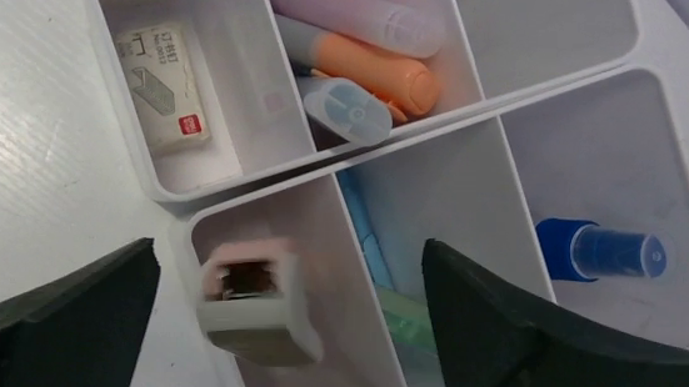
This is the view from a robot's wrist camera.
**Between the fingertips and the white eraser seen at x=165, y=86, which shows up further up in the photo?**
the white eraser seen at x=165, y=86

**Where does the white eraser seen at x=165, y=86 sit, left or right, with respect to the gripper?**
left

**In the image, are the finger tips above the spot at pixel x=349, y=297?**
yes

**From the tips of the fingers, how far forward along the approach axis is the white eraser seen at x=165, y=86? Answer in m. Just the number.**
0.088

